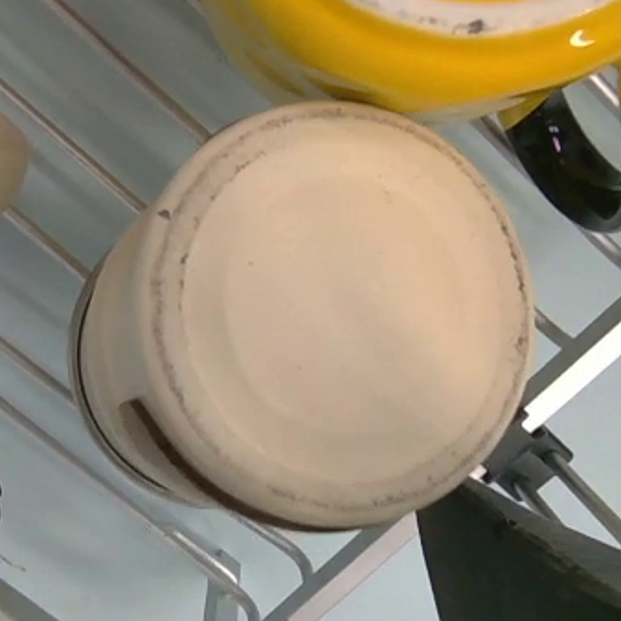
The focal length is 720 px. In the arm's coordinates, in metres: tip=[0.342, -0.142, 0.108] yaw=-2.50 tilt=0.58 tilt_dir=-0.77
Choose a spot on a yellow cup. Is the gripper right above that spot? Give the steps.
Yellow cup: pixel (454, 33)
Going straight down, the gripper lands at: (237, 364)
Gap right in the image: about 0.036 m
Gap up in the image: about 0.078 m
Image right, in the arm's axes = (cos(yaw), sin(yaw)) = (cos(-2.50), sin(-2.50)) = (-0.801, -0.598)
Image up, in the arm's axes = (-sin(yaw), cos(yaw)) = (0.598, -0.801)
Move = gap right * image right + gap up * image up = 0.036 * (-0.801, -0.598) + 0.078 * (0.598, -0.801) = (0.018, -0.084) m
Goal = tip + move = (0.342, -0.142) + (0.018, -0.084) = (0.360, -0.226) m
Distance to move = sqrt(0.018^2 + (-0.084)^2) = 0.086 m
Lined up (within 0.02 m)? 0.086 >= 0.02, so no
